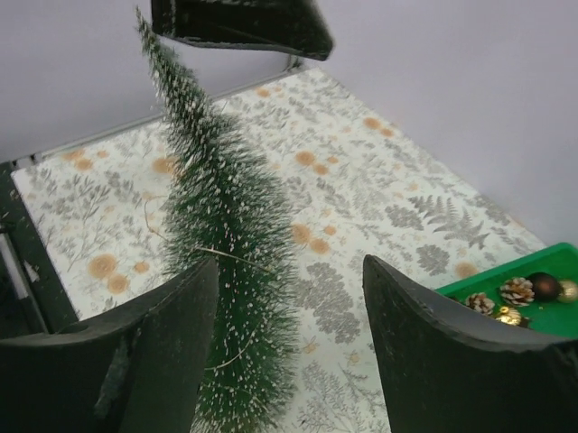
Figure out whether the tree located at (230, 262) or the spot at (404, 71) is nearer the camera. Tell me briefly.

That's the tree located at (230, 262).

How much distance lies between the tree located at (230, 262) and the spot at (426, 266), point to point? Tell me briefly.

approx 44.9 cm

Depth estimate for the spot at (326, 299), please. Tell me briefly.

Estimated at 53.0 cm.

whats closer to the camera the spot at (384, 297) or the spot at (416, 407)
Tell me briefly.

The spot at (416, 407) is closer to the camera.

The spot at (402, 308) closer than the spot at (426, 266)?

Yep

